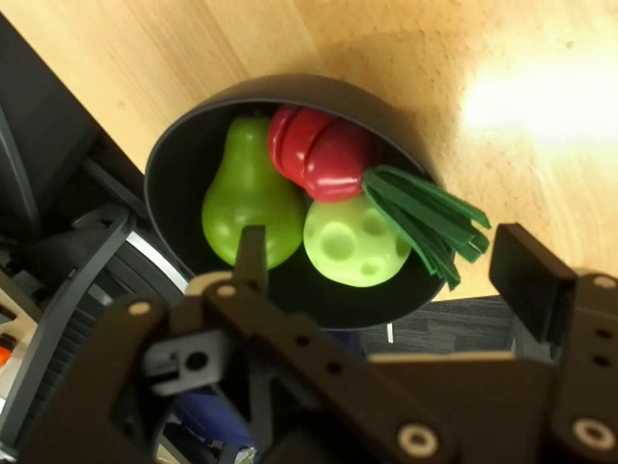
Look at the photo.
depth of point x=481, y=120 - 250 mm
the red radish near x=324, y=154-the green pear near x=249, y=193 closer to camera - the red radish
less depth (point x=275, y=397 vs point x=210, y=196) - point x=275, y=397
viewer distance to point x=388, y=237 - 245 mm
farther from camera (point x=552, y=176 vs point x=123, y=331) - point x=552, y=176
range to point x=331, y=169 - 225 mm
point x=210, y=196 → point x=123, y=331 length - 178 mm
